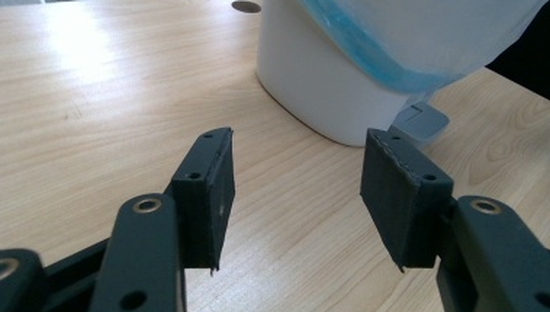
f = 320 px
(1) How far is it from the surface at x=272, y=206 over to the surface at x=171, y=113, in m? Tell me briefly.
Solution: The distance separating the surface at x=272, y=206 and the surface at x=171, y=113 is roughly 0.135 meters.
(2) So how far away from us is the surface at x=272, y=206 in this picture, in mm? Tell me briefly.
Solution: Along the camera's viewing axis, the surface at x=272, y=206 is 243 millimeters out.
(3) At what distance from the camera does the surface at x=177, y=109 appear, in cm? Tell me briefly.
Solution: Relative to the camera, the surface at x=177, y=109 sits at a depth of 30.4 centimeters.
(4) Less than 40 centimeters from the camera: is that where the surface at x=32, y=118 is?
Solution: yes
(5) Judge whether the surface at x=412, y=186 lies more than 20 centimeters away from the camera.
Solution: no
